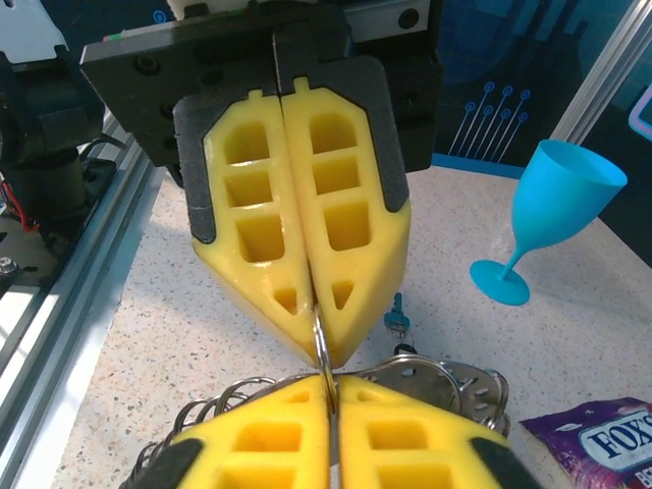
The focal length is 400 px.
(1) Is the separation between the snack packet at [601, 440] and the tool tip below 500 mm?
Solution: Yes
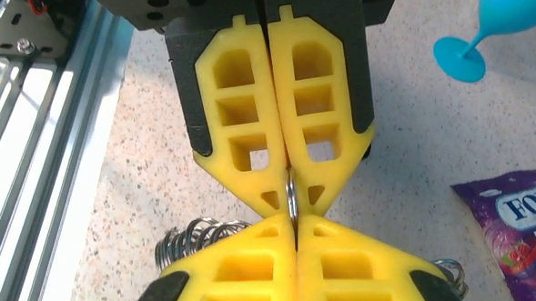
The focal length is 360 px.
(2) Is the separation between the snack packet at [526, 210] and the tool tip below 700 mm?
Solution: Yes
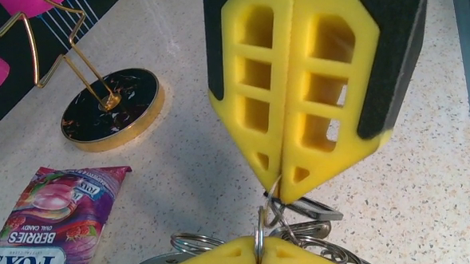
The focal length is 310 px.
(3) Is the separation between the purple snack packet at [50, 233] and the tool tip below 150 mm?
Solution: No
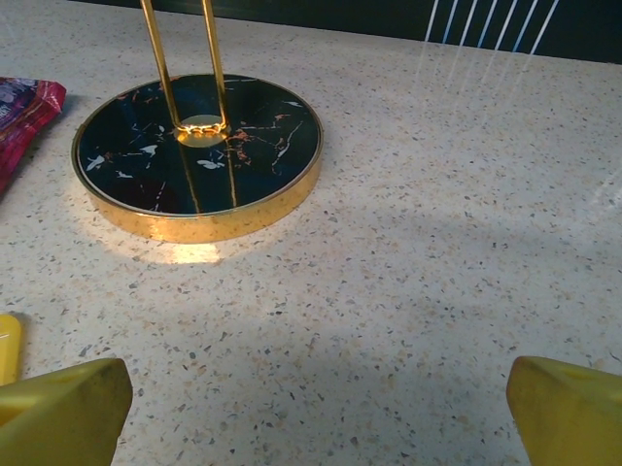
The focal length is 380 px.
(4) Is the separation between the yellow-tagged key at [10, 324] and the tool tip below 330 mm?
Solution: Yes
